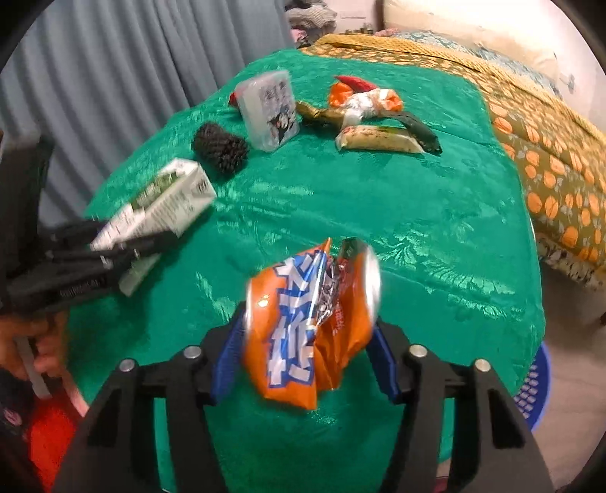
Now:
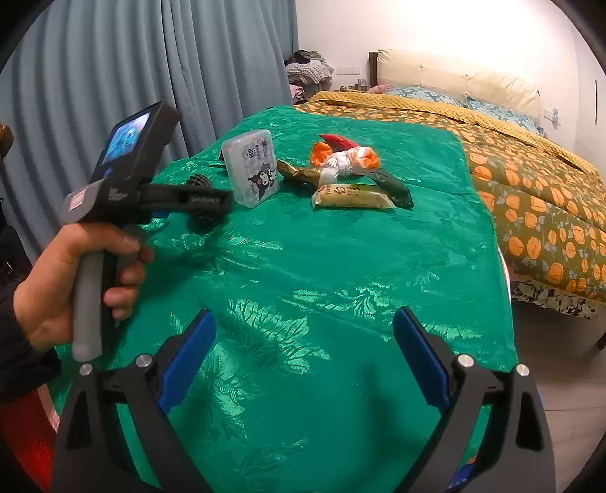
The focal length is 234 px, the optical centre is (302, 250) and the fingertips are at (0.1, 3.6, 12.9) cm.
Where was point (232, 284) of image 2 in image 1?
[262, 236]
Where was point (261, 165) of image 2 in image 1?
[280, 107]
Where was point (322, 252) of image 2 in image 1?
[355, 198]
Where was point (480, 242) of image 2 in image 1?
[508, 196]
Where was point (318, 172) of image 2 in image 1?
[342, 113]
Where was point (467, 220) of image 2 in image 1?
[494, 172]
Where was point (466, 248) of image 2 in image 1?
[496, 201]
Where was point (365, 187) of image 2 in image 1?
[393, 129]
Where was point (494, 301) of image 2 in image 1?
[524, 259]
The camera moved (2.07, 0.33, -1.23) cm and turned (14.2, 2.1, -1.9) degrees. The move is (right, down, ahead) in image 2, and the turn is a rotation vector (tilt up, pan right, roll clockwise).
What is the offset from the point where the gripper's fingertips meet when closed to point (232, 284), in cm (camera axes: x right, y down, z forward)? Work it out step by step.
Match in image 1: (262, 236)
Lens distortion: too large to triangulate
Depth ≈ 18.9 cm
Right of the camera ≈ -5.9 cm
Down from the camera ≈ 2.9 cm
Offset = (right, down, depth) - fingertips = (-5.9, 2.9, 18.9) - (0.1, 3.6, 12.9) = (-6.0, -0.7, 6.0) cm
Between the fingers? no
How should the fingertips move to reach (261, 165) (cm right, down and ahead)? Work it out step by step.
Match in image 1: (280, 107)
Lens distortion: significant, but it mostly cancels in the depth
With the camera's turn undone = (280, 107) rotated by (-14.2, -2.1, 1.9) degrees = (277, 176)
Parallax in x = 277 - 261 = 16 px
Pixels from centre = 277 - 302 = -25 px
Depth = (focal length × move right - pixels from centre × move ahead) / parallax = (234 × 2.07 - (-25) × (-1.23)) / 16 = (484.38 - 30.75) / 16 = 453.63 / 16 = 28.4 cm
Right of the camera ≈ -5.3 cm
Down from the camera ≈ -10.9 cm
Offset = (right, down, depth) - fingertips = (-5.3, -10.9, 28.4) - (0.1, 3.6, 12.9) = (-5.4, -14.5, 15.5) cm
Between the fingers? no
